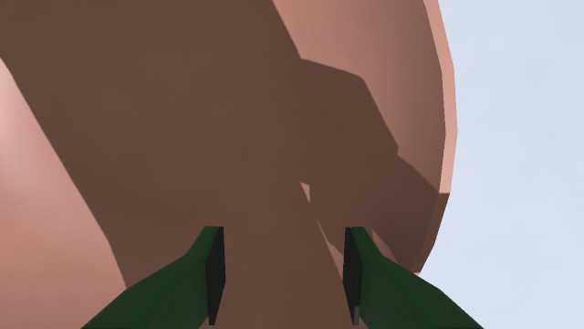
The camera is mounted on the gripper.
Pixel (557, 208) and pixel (349, 127): which is further from the camera?
1) pixel (349, 127)
2) pixel (557, 208)
Answer: 2
Let me know the depth of the bowl at (218, 148).
1) 3.0 inches
2) 5.8 inches
Answer: 2
Ranking pixel (451, 214) and pixel (327, 244) by distance from the camera, which comes out farther?
1) pixel (451, 214)
2) pixel (327, 244)
Answer: 1
